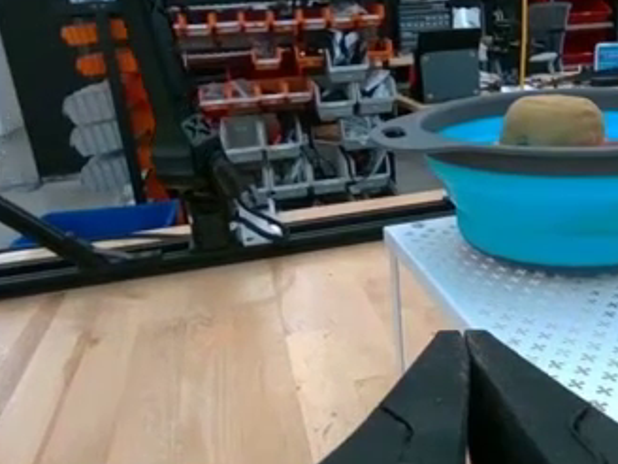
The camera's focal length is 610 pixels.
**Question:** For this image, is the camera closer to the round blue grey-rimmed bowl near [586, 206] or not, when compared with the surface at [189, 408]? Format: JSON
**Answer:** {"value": true}

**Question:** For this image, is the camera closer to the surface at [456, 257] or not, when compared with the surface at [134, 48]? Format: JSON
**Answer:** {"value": true}

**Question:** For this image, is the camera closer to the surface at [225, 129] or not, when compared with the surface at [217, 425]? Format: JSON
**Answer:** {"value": false}

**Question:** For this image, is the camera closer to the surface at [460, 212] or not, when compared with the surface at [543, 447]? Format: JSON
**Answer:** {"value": false}

